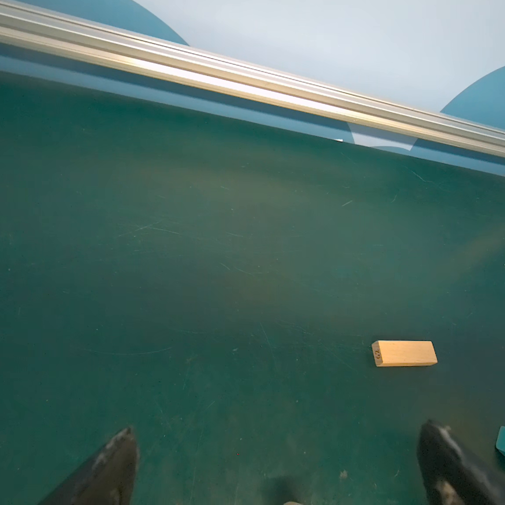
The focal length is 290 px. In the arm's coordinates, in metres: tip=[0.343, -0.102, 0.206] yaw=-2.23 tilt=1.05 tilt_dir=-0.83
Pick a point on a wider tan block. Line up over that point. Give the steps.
Wider tan block: pixel (391, 352)
Going straight down, the gripper lands at: (208, 452)
Gap right in the picture ≈ 0.191 m
Gap up in the picture ≈ 0.091 m
Picture right, in the arm's axes = (cos(yaw), sin(yaw)) = (cos(-2.23), sin(-2.23)) = (-0.612, -0.790)
Picture up, in the arm's axes = (-sin(yaw), cos(yaw)) = (0.790, -0.612)
Move = gap right × picture right + gap up × picture up = 0.191 × (-0.612, -0.790) + 0.091 × (0.790, -0.612) = (-0.045, -0.207) m
Goal = tip + move = (0.343, -0.102) + (-0.045, -0.207) = (0.298, -0.309) m
Length of the move = √((-0.045)² + (-0.207)²) = 0.212 m
Lined up before the move (within 0.02 m)? 0.212 ≥ 0.02, so no
